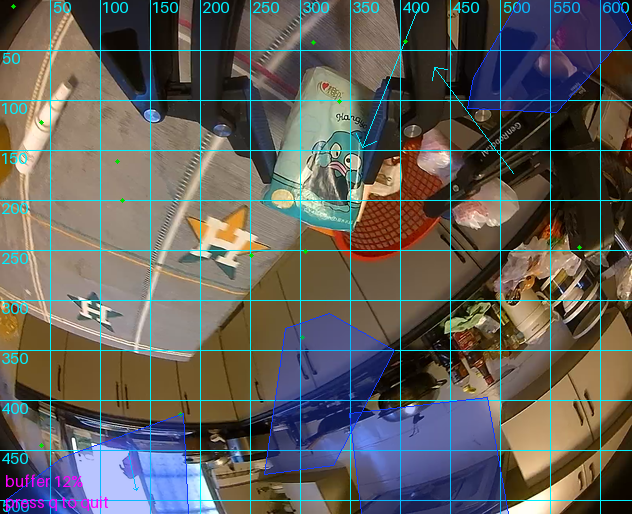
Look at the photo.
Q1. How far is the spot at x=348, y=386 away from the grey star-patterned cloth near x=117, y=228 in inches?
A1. About 37.9 inches.

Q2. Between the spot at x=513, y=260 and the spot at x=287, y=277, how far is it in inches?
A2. About 40.6 inches.

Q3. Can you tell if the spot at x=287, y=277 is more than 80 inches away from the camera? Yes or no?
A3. No.

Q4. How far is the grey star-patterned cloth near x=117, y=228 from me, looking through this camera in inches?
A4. About 7.6 inches.

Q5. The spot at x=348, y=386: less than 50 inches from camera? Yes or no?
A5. Yes.

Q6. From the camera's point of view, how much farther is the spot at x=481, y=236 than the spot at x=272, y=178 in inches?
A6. About 21.1 inches.

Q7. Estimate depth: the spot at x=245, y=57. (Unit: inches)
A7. About 5.6 inches.

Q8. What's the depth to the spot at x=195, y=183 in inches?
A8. About 7.9 inches.

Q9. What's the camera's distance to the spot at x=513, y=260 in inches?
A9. About 21.0 inches.

